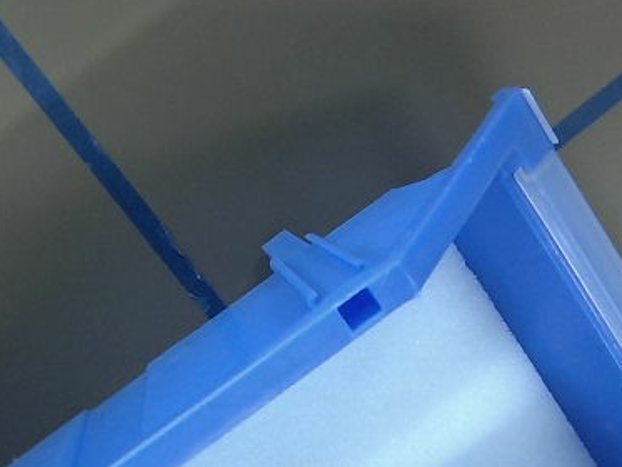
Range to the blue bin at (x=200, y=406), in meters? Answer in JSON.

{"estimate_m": 0.209}

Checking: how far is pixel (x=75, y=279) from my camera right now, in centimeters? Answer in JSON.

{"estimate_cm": 33.2}

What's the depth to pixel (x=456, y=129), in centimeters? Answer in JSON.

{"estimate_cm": 36.0}

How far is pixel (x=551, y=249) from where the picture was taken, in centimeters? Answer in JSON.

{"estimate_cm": 29.7}

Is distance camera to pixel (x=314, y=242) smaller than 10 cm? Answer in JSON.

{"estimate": false}

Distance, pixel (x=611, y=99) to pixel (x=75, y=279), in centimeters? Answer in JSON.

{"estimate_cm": 25.8}

